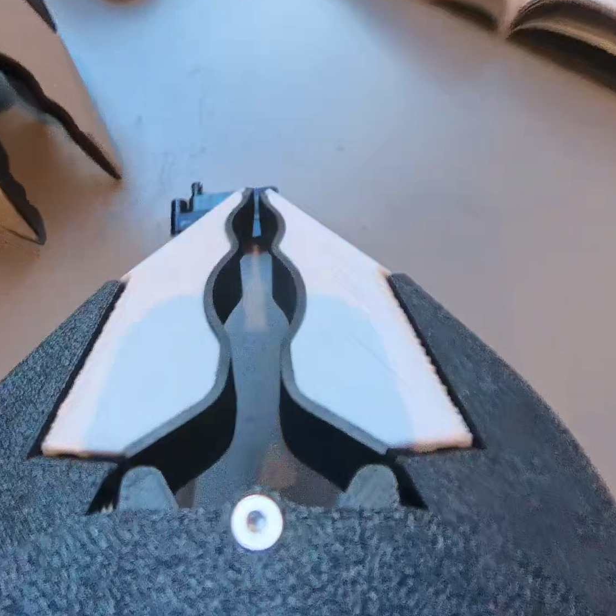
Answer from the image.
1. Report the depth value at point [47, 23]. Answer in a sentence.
It's 15.6 cm away.
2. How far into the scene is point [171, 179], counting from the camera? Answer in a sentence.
That's 19.4 cm.
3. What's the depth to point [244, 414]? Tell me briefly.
Depth: 16.4 cm.
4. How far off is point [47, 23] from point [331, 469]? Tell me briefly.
19.7 cm or so.
